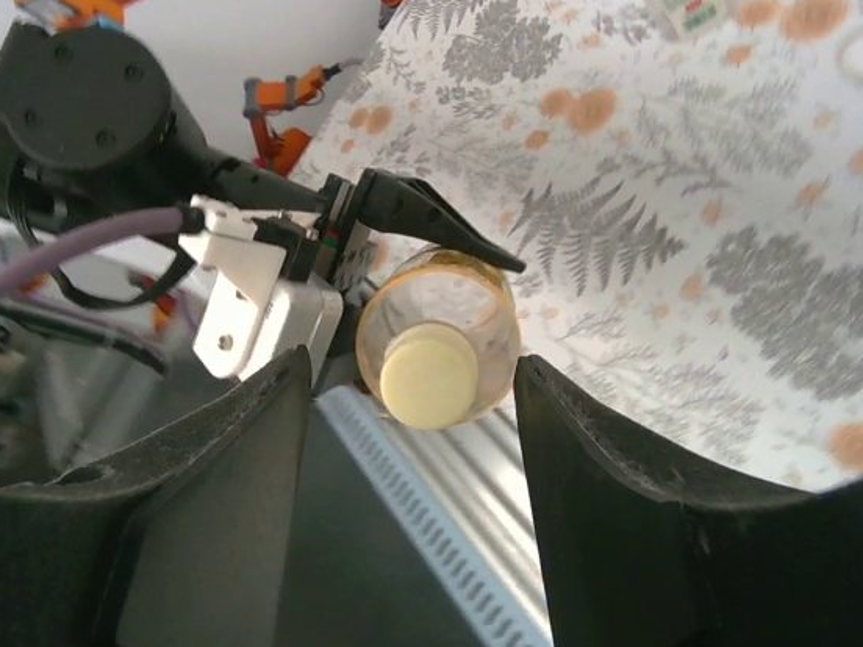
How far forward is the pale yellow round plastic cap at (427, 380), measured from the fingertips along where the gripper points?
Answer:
0.6 in
